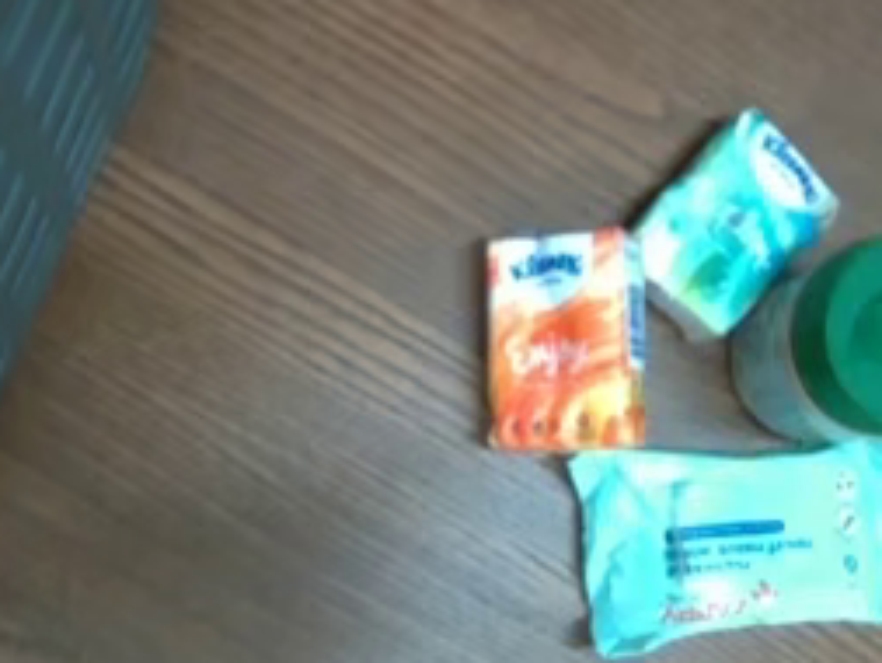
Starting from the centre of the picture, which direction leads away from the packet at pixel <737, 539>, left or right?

left

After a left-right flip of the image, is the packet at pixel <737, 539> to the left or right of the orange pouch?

left

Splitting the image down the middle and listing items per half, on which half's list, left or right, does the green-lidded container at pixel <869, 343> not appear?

left

